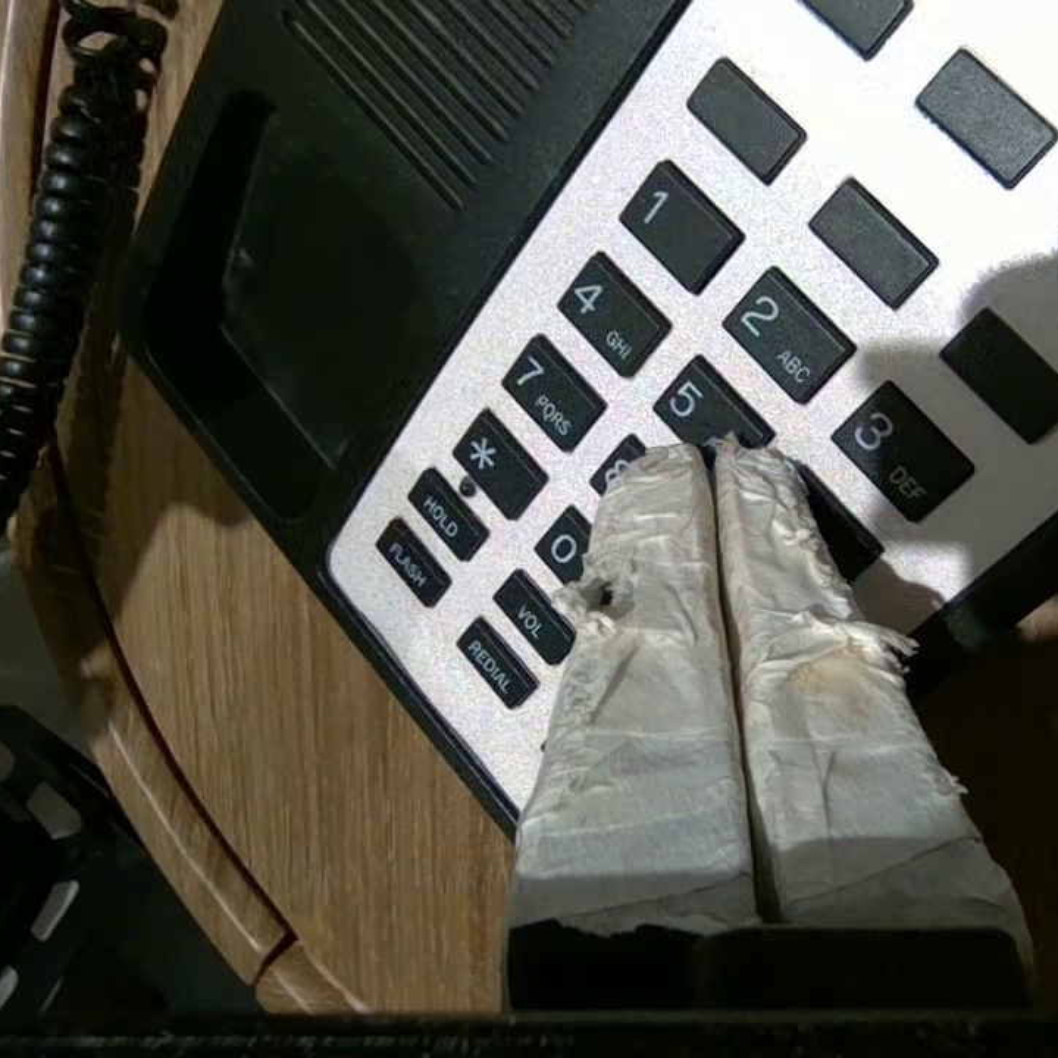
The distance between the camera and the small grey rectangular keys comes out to 136 mm.
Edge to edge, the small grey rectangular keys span 11 mm.
